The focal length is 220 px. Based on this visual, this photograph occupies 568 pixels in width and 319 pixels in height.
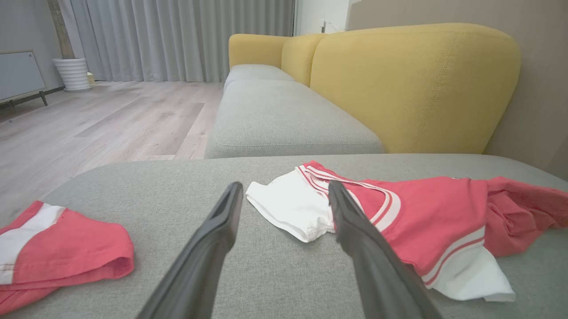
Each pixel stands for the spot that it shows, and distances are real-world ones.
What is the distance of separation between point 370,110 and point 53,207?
0.89m

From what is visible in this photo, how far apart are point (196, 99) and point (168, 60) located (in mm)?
1384

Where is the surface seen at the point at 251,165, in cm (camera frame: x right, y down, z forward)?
(-6.2, -0.6, 41.7)

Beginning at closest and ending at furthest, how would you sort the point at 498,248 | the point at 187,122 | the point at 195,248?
the point at 195,248 < the point at 498,248 < the point at 187,122

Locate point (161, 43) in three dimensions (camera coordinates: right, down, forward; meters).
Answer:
(-1.808, -1.862, 3.122)

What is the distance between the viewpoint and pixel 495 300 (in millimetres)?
198

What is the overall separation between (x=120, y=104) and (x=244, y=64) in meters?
1.33

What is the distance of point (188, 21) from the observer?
119.44 inches

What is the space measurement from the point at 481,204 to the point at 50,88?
369.9cm

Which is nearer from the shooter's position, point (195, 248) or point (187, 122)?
point (195, 248)

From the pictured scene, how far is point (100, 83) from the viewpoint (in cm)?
299.8

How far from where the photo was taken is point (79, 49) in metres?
2.88

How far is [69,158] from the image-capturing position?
44.76 inches

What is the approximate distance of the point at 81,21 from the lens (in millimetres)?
2801

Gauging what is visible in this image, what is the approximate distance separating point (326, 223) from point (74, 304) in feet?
0.85

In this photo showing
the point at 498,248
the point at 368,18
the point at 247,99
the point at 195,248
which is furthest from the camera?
the point at 368,18

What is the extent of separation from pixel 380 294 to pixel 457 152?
2.632 ft

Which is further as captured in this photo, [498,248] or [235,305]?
[498,248]

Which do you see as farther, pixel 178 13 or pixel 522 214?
pixel 178 13

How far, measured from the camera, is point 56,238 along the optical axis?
208 millimetres

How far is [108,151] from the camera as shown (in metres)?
1.23

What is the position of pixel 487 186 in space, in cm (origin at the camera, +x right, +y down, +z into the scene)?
(23.6, 2.1, 24.3)

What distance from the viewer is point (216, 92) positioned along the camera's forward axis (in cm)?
280.0
